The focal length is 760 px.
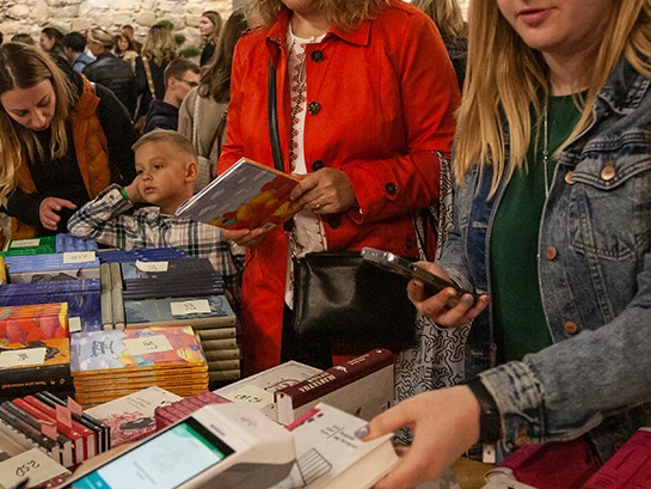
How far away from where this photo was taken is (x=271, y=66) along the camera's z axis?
7.79ft

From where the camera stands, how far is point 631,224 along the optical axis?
4.39 feet

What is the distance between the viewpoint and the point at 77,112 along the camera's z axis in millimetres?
3499

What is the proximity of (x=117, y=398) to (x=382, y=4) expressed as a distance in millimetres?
1443

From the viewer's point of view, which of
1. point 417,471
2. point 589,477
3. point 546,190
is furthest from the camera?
point 546,190

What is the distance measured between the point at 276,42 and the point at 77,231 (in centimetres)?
131

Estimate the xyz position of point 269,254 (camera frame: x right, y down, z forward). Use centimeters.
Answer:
(-18, 3, 245)

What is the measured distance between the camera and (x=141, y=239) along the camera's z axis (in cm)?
314

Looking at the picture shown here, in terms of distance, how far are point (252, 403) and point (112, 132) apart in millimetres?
2378

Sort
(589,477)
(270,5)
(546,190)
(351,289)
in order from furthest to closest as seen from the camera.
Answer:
(270,5) → (351,289) → (546,190) → (589,477)

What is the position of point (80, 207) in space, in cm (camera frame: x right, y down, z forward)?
(-113, -17, 341)

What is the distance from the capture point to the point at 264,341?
2467mm

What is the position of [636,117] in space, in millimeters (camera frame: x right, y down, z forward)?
(516, -213, 1338)

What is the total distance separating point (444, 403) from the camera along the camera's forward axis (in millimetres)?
1120

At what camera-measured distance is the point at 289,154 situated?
7.71 ft

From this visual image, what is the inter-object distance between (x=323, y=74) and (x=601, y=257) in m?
1.17

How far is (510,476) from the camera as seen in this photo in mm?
1264

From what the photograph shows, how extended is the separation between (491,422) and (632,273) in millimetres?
412

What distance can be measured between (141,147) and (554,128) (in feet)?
7.24

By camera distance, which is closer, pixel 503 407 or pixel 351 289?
pixel 503 407

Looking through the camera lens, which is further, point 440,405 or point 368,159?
point 368,159

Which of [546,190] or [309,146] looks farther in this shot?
[309,146]

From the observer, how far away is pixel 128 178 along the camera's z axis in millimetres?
3674
